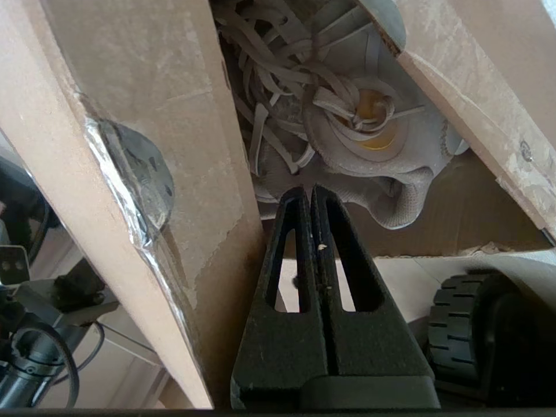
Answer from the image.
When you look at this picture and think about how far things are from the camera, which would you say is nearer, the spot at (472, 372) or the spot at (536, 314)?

The spot at (472, 372)

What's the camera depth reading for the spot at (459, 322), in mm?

394 millimeters

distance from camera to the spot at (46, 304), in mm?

353 millimeters

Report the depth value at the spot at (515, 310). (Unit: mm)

420 millimeters

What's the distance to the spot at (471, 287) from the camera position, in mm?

414 millimeters

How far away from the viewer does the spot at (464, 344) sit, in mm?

383 millimeters

